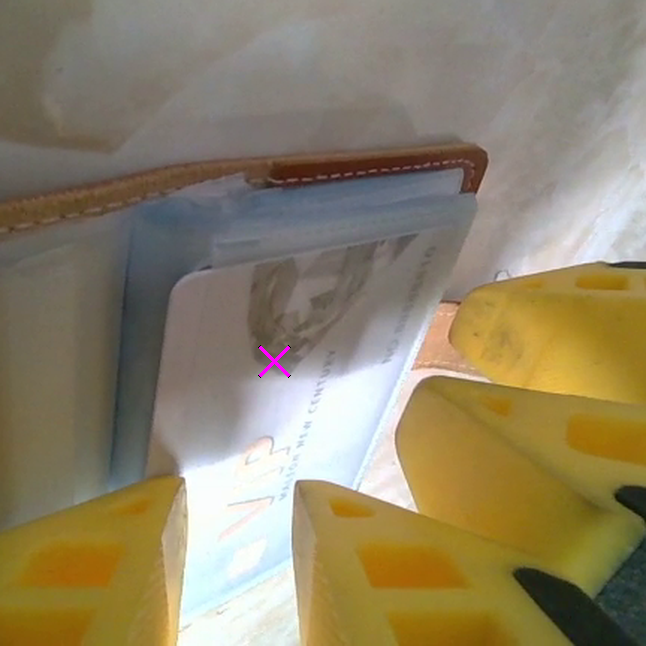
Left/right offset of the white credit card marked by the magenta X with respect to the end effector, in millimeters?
Maybe 5 mm right.
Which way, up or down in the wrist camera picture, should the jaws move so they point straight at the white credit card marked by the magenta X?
The answer is up.
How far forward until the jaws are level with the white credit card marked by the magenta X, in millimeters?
About 6 mm along the axis.
